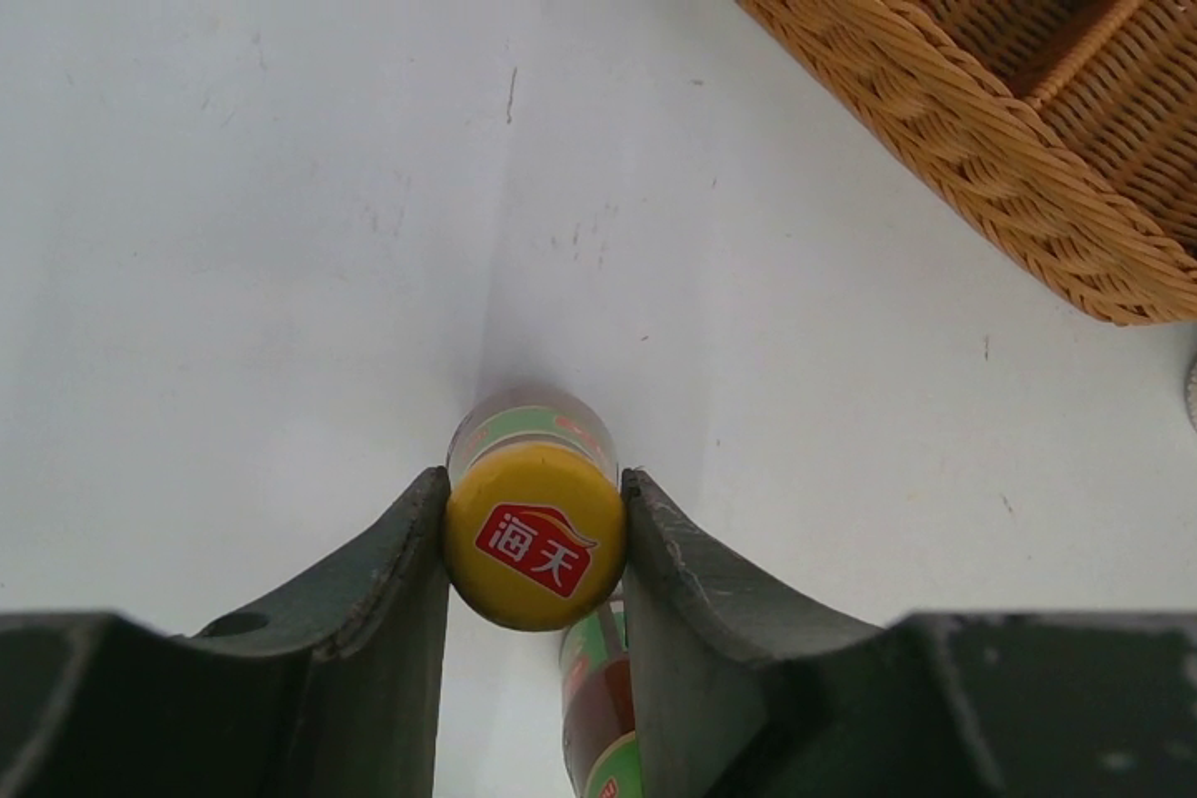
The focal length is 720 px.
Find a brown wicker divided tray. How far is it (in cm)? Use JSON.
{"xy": [1083, 206], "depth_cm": 25.5}
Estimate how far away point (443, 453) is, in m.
0.317
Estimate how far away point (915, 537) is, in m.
0.315
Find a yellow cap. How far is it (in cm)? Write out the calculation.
Pixel: (534, 516)
Endpoints: (534, 443), (534, 629)
Size in pixels = 629 - 443 = 186 px
Physical size ≈ 3.2 cm
Depth = focal length * physical size / size in pixels = 720 * 3.2 / 186 = 12.4 cm
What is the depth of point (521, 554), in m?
0.121
